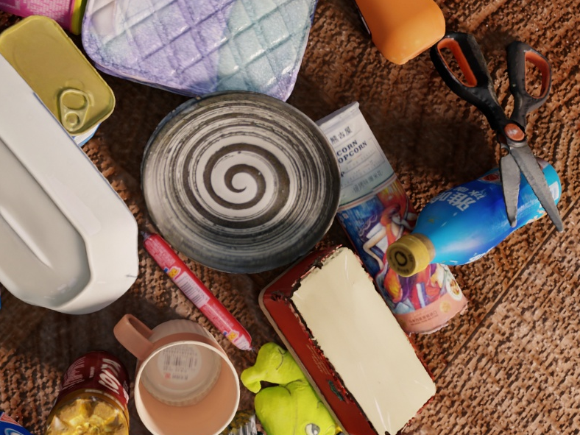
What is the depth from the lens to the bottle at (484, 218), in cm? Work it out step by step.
Edges: (387, 256), (560, 183)
Physical span parallel to the image plane ≈ 16.6 cm
Apparent span = √((560 − 387)² + (256 − 183)²) = 188 px
Focal length ≈ 680 px
Depth = focal length × physical span / apparent span = 680 × 16.6 / 188 = 60.0 cm
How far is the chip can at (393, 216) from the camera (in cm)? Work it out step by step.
Edges: (323, 116), (440, 328)
Physical span parallel to the image plane ≈ 22.5 cm
Apparent span = √((440 − 323)² + (328 − 116)²) = 242 px
Depth = focal length × physical span / apparent span = 680 × 22.5 / 242 = 63.2 cm
